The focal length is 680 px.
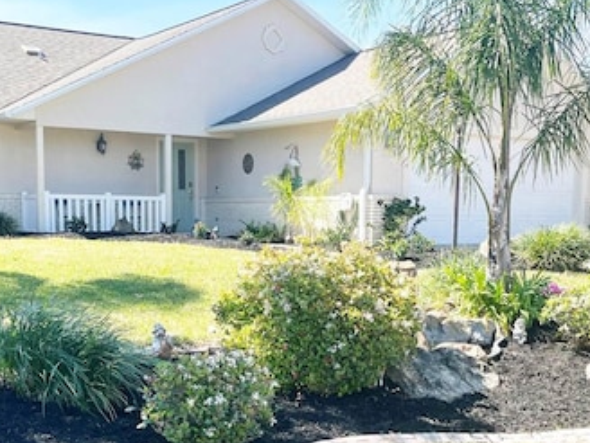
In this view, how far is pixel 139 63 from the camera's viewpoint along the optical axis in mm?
16371

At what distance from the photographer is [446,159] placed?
7.12m

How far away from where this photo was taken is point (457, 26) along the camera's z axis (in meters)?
6.95

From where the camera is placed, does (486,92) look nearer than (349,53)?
Yes

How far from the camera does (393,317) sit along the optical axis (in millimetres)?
5093

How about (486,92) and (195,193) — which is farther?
(195,193)

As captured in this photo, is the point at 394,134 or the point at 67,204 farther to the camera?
the point at 67,204

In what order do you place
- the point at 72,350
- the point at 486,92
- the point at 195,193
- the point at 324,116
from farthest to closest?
the point at 195,193 → the point at 324,116 → the point at 486,92 → the point at 72,350

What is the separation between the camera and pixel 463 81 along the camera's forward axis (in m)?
6.77

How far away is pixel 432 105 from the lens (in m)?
7.07

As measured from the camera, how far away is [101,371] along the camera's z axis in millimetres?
4507

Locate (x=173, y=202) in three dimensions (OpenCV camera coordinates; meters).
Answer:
(-3.29, -0.51, 18.26)

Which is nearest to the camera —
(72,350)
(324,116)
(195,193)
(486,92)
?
(72,350)

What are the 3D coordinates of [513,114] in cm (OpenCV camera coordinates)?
(226, -111, 724)

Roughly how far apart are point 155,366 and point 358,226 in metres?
10.0

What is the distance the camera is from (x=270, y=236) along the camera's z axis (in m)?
14.9

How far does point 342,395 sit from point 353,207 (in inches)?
378

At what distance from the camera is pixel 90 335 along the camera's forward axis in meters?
4.69

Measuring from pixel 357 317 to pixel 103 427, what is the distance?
1899 millimetres

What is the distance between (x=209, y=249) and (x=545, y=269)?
234 inches

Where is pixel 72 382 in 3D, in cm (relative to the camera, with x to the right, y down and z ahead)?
(-144, 104, 430)

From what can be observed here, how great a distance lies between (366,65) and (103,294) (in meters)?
11.4

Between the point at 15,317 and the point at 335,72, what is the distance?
14.7 meters
